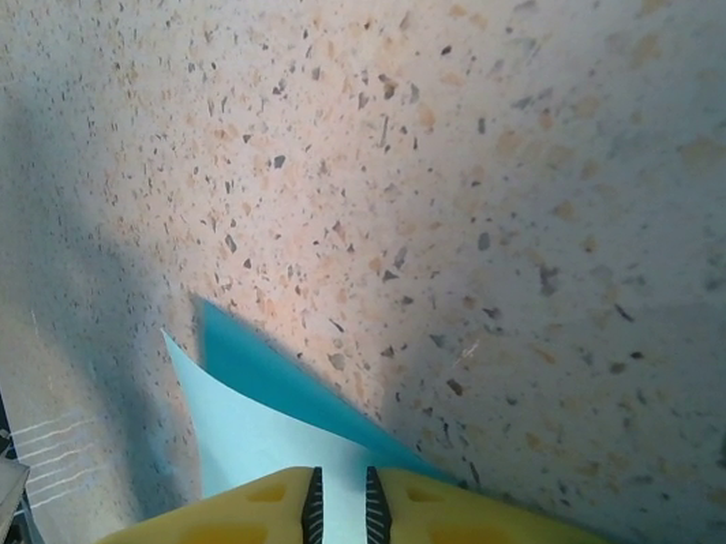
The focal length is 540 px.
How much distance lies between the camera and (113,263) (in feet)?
0.613

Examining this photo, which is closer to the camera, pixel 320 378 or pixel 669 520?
pixel 669 520

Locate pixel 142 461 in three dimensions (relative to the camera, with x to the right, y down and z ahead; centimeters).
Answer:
(-9.1, 7.8, 21.2)

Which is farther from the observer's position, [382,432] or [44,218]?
[44,218]

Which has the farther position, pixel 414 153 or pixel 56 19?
pixel 56 19

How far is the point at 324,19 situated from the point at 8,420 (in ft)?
2.288

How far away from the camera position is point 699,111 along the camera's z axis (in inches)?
2.02

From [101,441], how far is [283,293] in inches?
8.20

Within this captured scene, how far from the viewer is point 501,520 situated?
2.73 inches

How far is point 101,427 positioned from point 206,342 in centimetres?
15.2

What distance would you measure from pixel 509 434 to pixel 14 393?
57.6 cm

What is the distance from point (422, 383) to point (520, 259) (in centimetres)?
2.8

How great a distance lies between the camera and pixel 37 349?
1.145 ft

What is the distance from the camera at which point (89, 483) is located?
310mm

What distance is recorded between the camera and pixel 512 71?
0.064 meters

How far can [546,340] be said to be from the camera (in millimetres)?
67

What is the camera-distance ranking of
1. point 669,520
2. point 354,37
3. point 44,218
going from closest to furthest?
point 669,520
point 354,37
point 44,218

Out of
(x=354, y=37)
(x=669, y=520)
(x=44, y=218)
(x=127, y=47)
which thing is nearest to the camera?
(x=669, y=520)

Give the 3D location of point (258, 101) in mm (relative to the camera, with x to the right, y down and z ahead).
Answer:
(-20, -33, 103)

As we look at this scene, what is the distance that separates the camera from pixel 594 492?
0.218ft

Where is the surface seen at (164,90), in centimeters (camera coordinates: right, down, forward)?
(-4.9, -4.5, 13.1)

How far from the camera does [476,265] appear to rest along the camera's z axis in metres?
0.073
